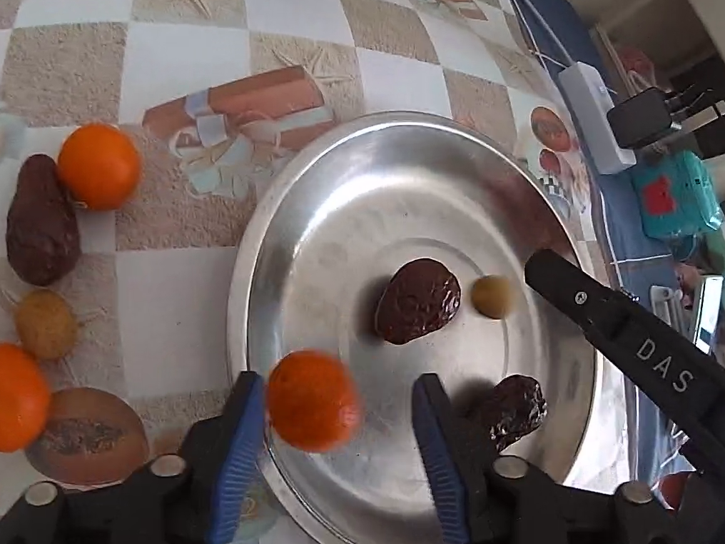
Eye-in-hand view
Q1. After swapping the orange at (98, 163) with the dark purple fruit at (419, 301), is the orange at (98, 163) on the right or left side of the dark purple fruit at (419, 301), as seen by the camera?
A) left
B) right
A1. B)

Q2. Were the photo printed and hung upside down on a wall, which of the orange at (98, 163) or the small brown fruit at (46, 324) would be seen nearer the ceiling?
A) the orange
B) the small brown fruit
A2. B)

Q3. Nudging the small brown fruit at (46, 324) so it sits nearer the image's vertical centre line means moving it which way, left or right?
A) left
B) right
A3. B)

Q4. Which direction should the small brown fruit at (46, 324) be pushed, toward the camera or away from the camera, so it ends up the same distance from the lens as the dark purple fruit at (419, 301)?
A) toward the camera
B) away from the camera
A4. B)

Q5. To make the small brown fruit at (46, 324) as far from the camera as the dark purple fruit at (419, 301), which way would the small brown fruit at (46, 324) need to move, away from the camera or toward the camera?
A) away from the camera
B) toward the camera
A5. A)

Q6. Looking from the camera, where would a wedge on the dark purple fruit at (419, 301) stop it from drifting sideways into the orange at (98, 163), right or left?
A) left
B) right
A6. A)

